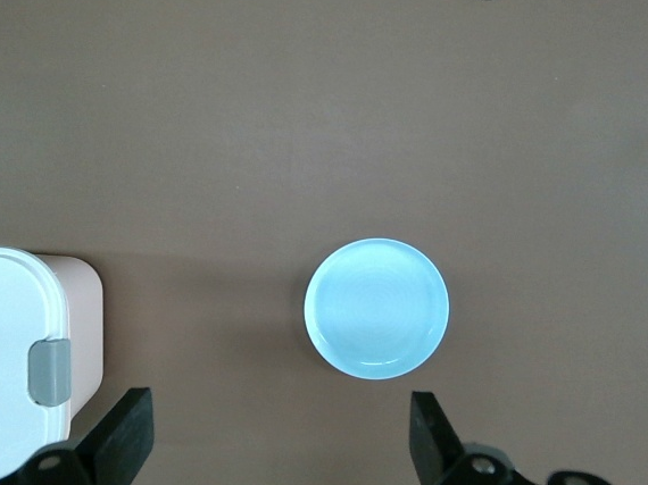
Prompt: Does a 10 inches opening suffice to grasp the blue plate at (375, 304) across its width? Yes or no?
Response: yes

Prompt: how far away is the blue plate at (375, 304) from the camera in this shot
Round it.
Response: approx. 23 inches

